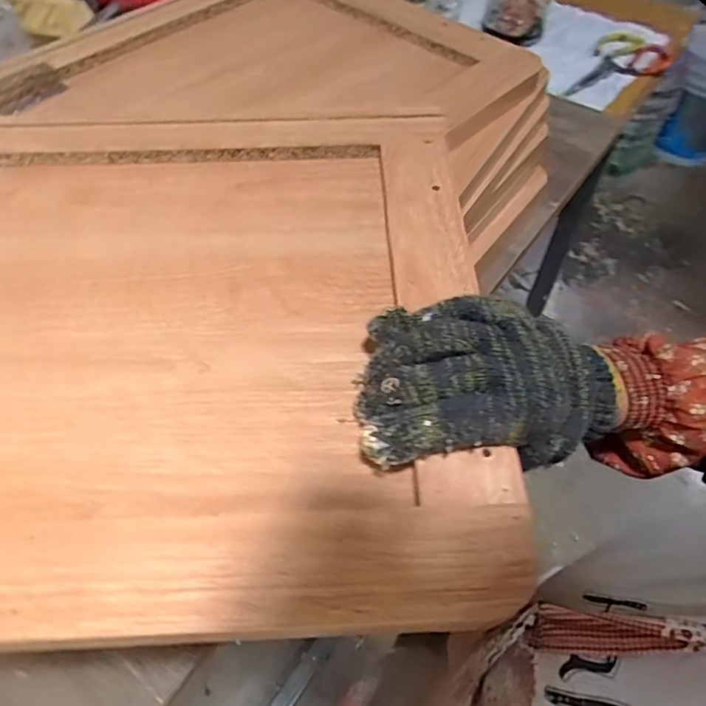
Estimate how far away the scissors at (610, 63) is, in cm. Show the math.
Opposite edges: (568, 88), (670, 64)
Actual span across the line of sight ≈ 16.4 cm
Span in pixels = √((670 − 568)² + (88 − 64)²) = 105 px
Focal length ≈ 570 px
Distance = focal length × actual span / span in pixels = 570 × 16.4 / 105 = 89.0 cm
